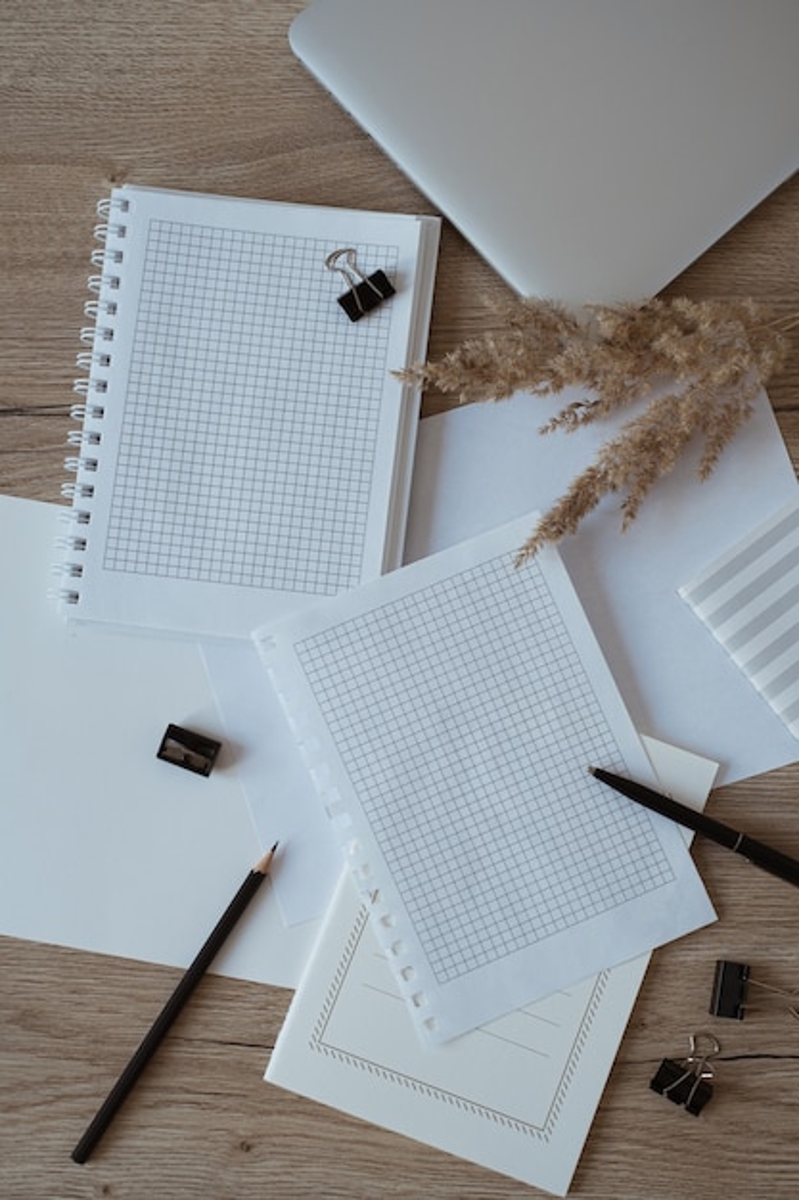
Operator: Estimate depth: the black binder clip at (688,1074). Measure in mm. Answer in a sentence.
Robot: The range from the camera to the black binder clip at (688,1074) is 904mm.
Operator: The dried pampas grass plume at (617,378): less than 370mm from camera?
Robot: No.
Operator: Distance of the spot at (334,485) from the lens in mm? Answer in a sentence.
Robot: In this image, the depth of the spot at (334,485) is roughly 915mm.
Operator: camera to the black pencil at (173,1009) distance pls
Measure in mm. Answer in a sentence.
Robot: The distance from the camera to the black pencil at (173,1009) is 898mm.
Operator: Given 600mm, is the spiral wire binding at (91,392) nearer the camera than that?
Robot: No.
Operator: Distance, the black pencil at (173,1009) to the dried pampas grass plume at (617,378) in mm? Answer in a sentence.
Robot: The distance separating the black pencil at (173,1009) and the dried pampas grass plume at (617,378) is roughly 356mm.
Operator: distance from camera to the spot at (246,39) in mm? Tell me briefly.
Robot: Measured from the camera, the spot at (246,39) is 925mm away.
